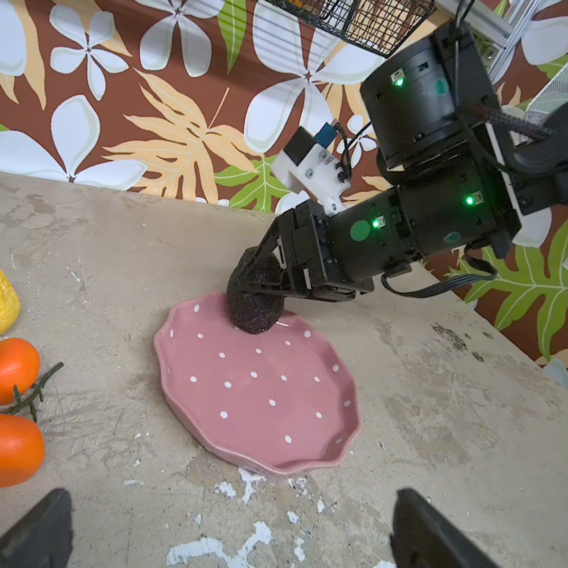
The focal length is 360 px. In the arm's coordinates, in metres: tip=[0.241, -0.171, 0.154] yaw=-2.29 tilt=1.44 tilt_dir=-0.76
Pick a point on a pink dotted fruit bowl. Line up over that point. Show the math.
Pink dotted fruit bowl: pixel (255, 391)
Spot straight below the gripper: below the image
Gap right in the image ≈ 0.068 m
Gap up in the image ≈ 0.175 m
Image right, in the arm's axes = (cos(yaw), sin(yaw)) = (cos(-2.29), sin(-2.29)) = (-0.659, -0.752)
Image up, in the arm's axes = (-sin(yaw), cos(yaw)) = (0.752, -0.659)
Move = gap right × image right + gap up × image up = 0.068 × (-0.659, -0.752) + 0.175 × (0.752, -0.659) = (0.087, -0.166) m
New position = tip + move = (0.241, -0.171) + (0.087, -0.166) = (0.328, -0.337) m
Length of the move = √(0.087² + (-0.166)²) = 0.187 m
Lined up already (within 0.02 m)? 0.187 ≥ 0.02, so no
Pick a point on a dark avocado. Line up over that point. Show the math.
Dark avocado: pixel (255, 312)
Spot straight below the gripper: below the image
Gap right in the image ≈ 0.058 m
Gap up in the image ≈ 0.237 m
Image right, in the arm's axes = (cos(yaw), sin(yaw)) = (cos(-2.29), sin(-2.29)) = (-0.659, -0.752)
Image up, in the arm's axes = (-sin(yaw), cos(yaw)) = (0.752, -0.659)
Move = gap right × image right + gap up × image up = 0.058 × (-0.659, -0.752) + 0.237 × (0.752, -0.659) = (0.140, -0.200) m
New position = tip + move = (0.241, -0.171) + (0.140, -0.200) = (0.381, -0.371) m
Length of the move = √(0.140² + (-0.200)²) = 0.244 m
Lined up already (within 0.02 m)? 0.244 ≥ 0.02, so no
